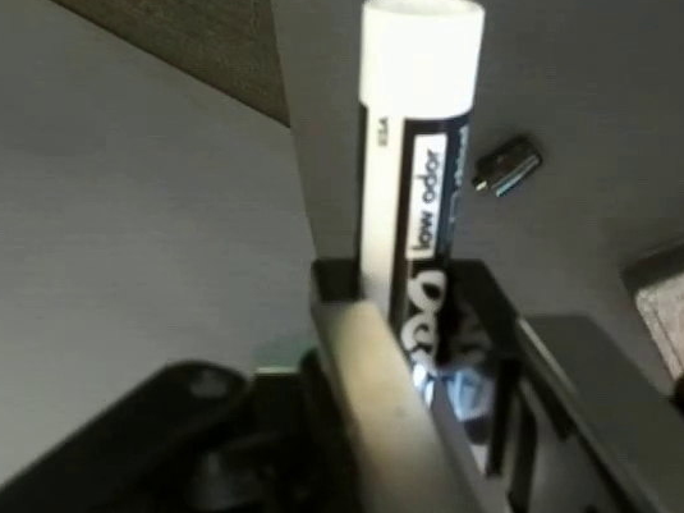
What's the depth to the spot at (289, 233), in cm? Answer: 96.6
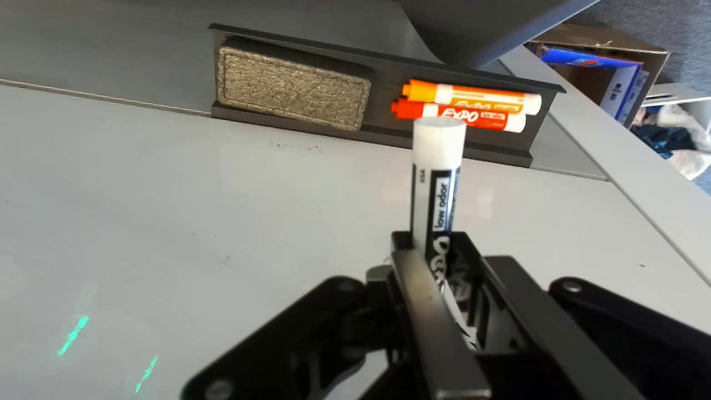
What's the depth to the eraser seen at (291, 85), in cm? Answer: 34.4
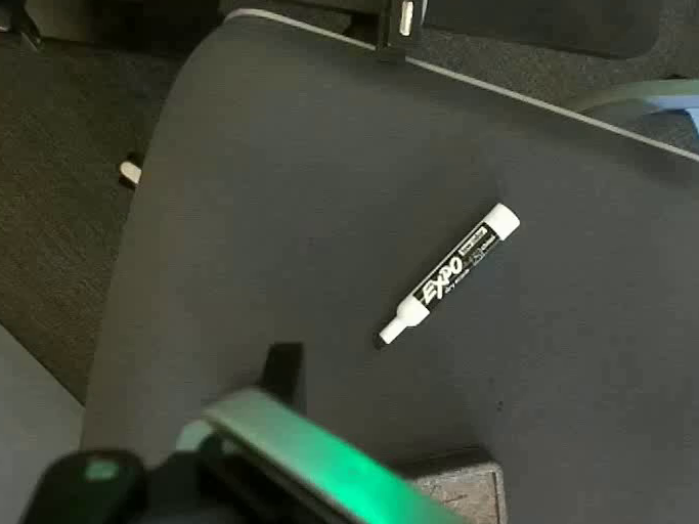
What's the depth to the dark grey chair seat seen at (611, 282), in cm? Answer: 50.7
